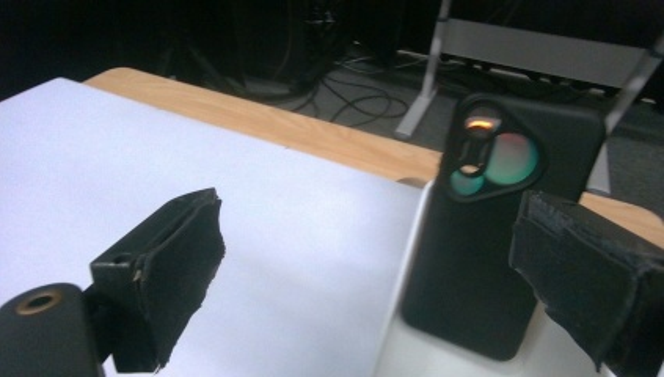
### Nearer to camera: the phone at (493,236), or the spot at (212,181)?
the phone at (493,236)

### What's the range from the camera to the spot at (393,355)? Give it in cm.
around 23.3 centimeters

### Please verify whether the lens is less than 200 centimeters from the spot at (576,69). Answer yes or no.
yes

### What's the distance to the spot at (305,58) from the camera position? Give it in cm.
around 159.8 centimeters

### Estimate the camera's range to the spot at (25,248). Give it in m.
around 0.291 meters

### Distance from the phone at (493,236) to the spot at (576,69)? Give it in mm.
around 1508 millimeters

